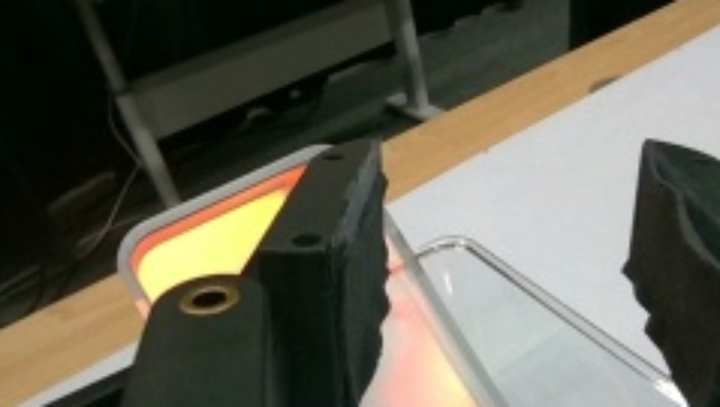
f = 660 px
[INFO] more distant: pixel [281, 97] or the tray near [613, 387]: pixel [281, 97]
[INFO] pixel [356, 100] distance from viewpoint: 2.08 metres
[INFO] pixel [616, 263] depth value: 0.29 metres
